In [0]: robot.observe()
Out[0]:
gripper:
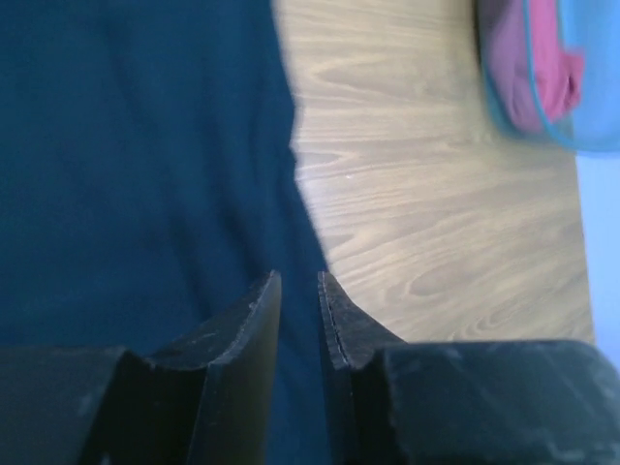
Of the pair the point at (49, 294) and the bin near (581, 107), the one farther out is the bin near (581, 107).
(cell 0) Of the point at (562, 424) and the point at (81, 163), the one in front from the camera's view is the point at (562, 424).
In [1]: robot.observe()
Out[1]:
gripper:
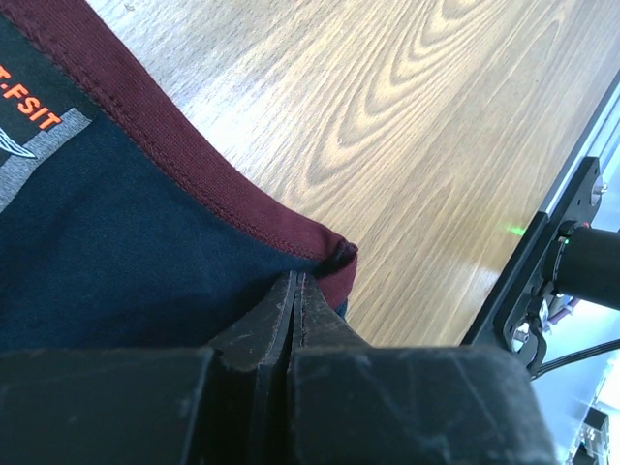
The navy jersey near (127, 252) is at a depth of 4.2 in.
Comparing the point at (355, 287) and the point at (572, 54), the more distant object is the point at (572, 54).
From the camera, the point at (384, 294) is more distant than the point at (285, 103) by 2.5 in.
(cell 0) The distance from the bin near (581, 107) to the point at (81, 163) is 24.6 in.
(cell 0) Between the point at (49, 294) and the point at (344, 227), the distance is 8.8 in.
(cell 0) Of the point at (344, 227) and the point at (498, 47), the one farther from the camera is the point at (498, 47).
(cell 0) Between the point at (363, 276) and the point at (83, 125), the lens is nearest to the point at (83, 125).
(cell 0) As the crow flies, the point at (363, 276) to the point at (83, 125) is 9.7 in.
